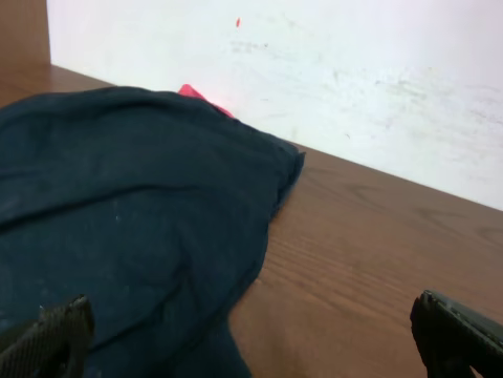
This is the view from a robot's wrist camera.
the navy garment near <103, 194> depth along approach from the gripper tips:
16 cm.
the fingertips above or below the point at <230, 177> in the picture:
Below.
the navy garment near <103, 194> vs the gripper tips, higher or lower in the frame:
Higher.
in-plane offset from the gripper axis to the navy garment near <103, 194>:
Left by 11 cm, then down by 4 cm.
